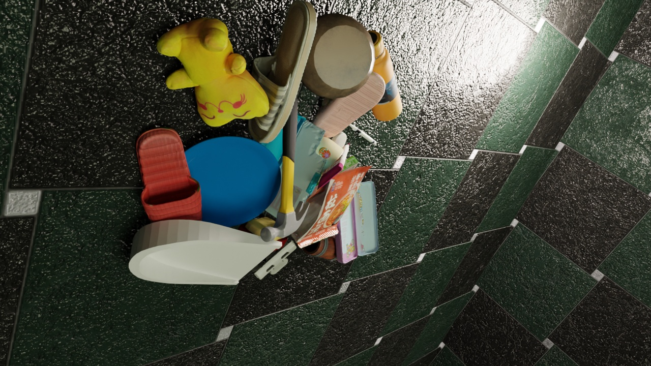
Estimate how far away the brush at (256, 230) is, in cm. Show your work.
Edge pixels: (240, 225), (284, 245)
Physical span across the view ≈ 10.8 cm
Apparent span = √((284 - 240)² + (245 - 225)²) = 48 px
Focal length ≈ 470 px
Depth = focal length · physical span / apparent span = 470 · 10.8 / 48 = 105.8 cm
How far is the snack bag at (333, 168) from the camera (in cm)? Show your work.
Edge pixels: (349, 146), (317, 188)
Physical span across the view ≈ 11.9 cm
Apparent span = √((349 - 317)² + (188 - 146)²) = 53 px
Depth = focal length · physical span / apparent span = 470 · 11.9 / 53 = 105.5 cm
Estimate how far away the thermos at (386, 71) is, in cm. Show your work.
Edge pixels: (379, 32), (382, 121)
Physical span across the view ≈ 20.5 cm
Apparent span = √((382 - 379)² + (121 - 32)²) = 89 px
Depth = focal length · physical span / apparent span = 470 · 20.5 / 89 = 108.3 cm
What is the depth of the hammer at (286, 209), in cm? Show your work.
Edge pixels: (296, 99), (265, 241)
Physical span across the view ≈ 28.6 cm
Apparent span = √((296 - 265)² + (241 - 99)²) = 145 px
Depth = focal length · physical span / apparent span = 470 · 28.6 / 145 = 92.7 cm
